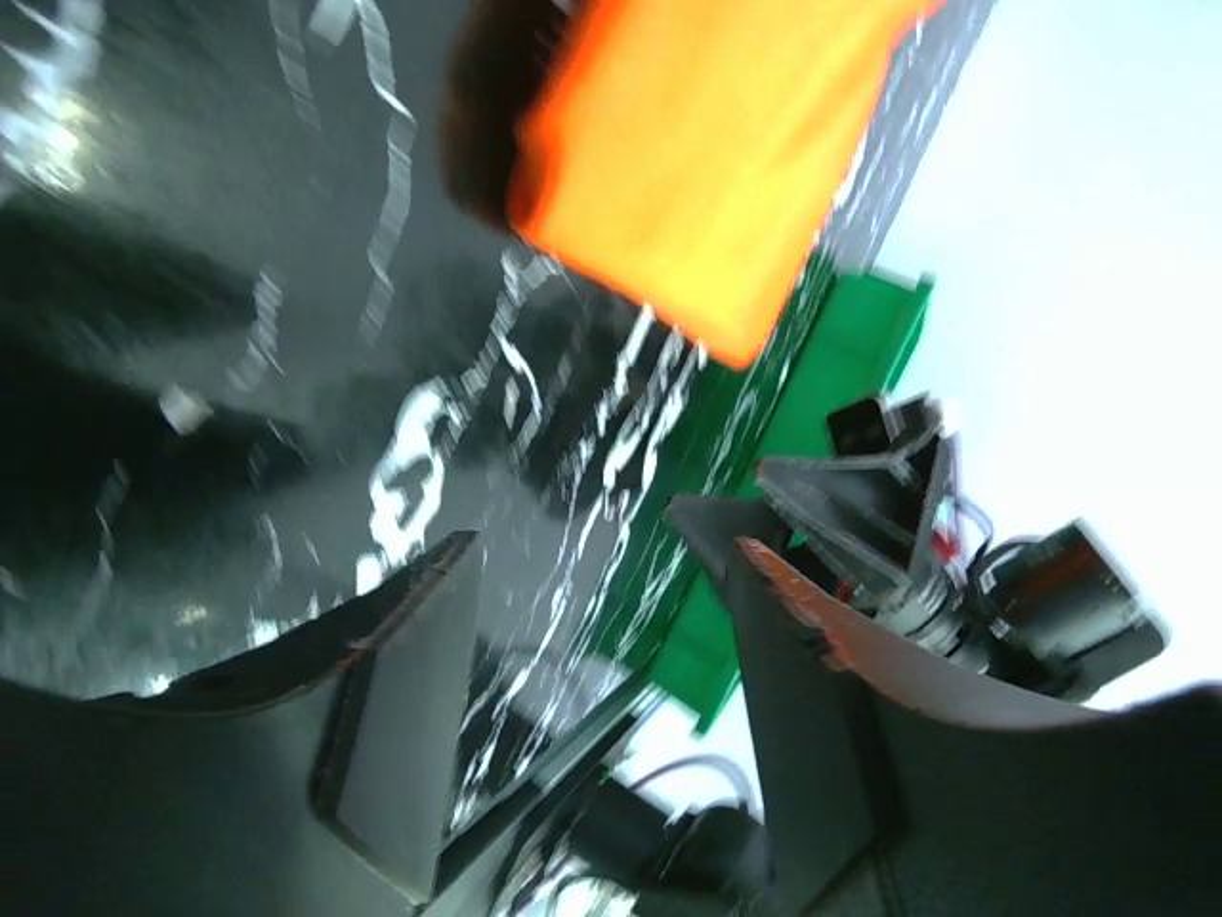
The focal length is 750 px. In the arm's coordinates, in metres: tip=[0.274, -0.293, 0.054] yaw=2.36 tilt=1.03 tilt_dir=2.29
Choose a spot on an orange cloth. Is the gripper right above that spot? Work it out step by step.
Orange cloth: at (690, 134)
Where the gripper would land: (419, 461)
Error right in the image ≈ 0.079 m
Error up in the image ≈ 0.044 m
Image right, in the arm's axes = (cos(yaw), sin(yaw)) = (cos(2.36), sin(2.36)) = (-0.710, 0.704)
Image up, in the arm's axes = (-sin(yaw), cos(yaw)) = (-0.704, -0.710)
Move = error right × image right + error up × image up = 0.079 × (-0.710, 0.704) + 0.044 × (-0.704, -0.710) = (-0.087, 0.024) m
Target = tip + move = (0.274, -0.293) + (-0.087, 0.024) = (0.187, -0.269) m
Distance to move = √((-0.087)² + 0.024²) = 0.090 m
Lined up (within 0.02 m)? 0.090 ≥ 0.02, so no
